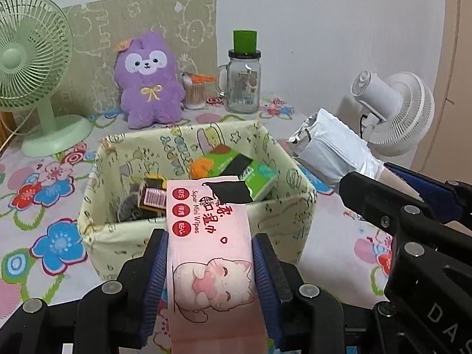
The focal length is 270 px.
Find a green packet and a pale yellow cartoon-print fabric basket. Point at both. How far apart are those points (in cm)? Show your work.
Green packet: pixel (223, 161), depth ~ 26.9 cm
Pale yellow cartoon-print fabric basket: pixel (126, 157), depth ~ 31.6 cm
Gap across the image ~ 11.4 cm
Depth gap = 31.6 - 26.9 = 4.7 cm
Straight-line distance = sqrt(gap across the image**2 + depth gap**2) = sqrt(11.4**2 + 4.7**2) = 12.3 cm
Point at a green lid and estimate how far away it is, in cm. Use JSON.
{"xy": [245, 38], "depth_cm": 51.7}
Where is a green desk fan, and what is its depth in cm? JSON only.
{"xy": [19, 44], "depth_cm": 31.6}
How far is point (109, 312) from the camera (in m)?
0.067
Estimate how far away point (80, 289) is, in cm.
23.8
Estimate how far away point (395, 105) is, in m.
0.647
